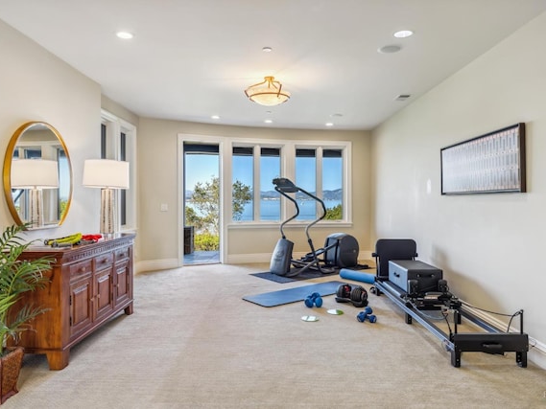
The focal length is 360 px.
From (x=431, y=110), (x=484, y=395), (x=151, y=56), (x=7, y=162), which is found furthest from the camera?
(x=431, y=110)

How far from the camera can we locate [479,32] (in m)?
3.18

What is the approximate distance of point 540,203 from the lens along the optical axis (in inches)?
113

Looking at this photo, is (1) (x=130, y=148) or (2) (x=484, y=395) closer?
(2) (x=484, y=395)

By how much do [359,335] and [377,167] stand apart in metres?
4.60

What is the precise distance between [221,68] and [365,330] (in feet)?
10.7

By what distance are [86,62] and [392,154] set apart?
4.97 m

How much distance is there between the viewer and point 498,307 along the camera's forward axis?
11.1 ft

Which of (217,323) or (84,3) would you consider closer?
(84,3)

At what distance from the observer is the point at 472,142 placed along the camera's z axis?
3.81 m

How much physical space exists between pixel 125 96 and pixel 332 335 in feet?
14.2

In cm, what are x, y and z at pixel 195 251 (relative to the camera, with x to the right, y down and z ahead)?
(-196, 118, 892)

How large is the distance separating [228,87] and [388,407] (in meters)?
4.04

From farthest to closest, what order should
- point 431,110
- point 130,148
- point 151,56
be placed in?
1. point 130,148
2. point 431,110
3. point 151,56

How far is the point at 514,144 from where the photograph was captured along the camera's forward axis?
3.14m

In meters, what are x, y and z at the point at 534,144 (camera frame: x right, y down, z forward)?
(2.16, -0.50, 2.95)

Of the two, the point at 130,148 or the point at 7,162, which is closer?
the point at 7,162

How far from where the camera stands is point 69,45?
345cm

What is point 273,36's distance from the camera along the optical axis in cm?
328

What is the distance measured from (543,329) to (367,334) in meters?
1.40

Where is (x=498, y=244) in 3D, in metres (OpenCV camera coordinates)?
(2.15, 0.38, 3.41)

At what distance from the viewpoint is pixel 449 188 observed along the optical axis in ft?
14.2

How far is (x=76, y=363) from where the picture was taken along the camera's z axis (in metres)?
2.84
